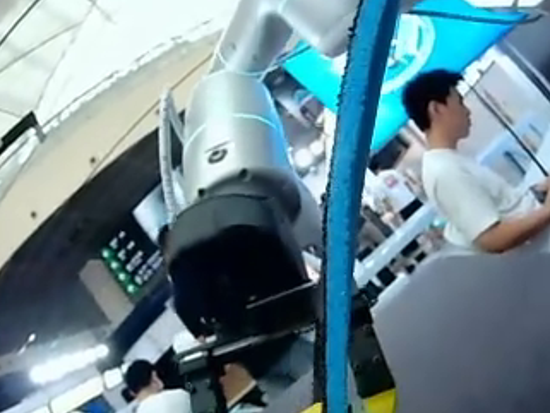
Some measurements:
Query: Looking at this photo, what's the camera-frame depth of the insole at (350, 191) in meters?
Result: 0.07
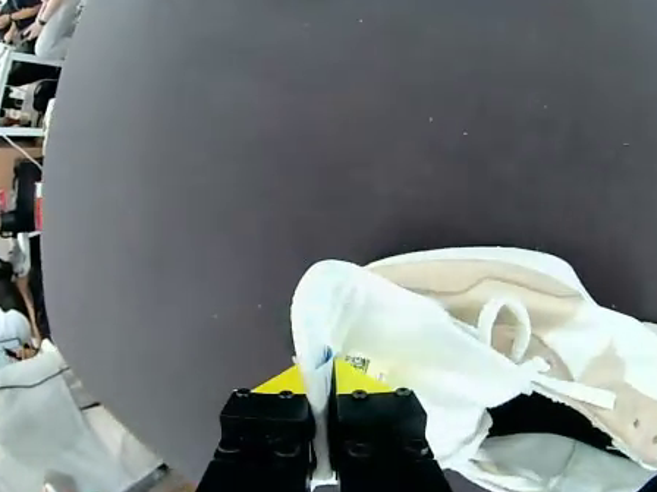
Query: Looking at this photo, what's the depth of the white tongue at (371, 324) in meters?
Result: 0.13
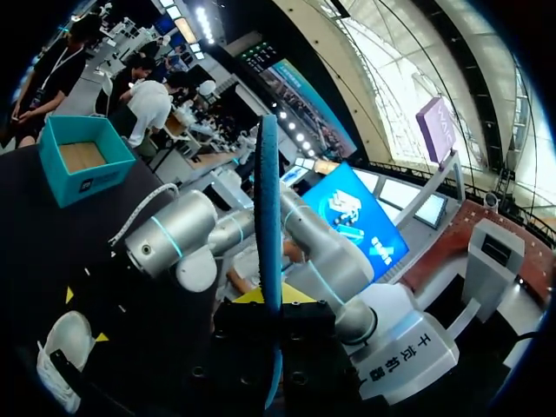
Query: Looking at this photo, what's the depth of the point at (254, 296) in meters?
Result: 0.09
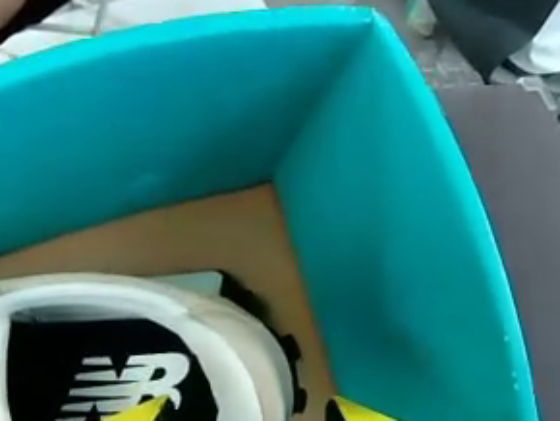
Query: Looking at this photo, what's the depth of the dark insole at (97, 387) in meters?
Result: 0.14
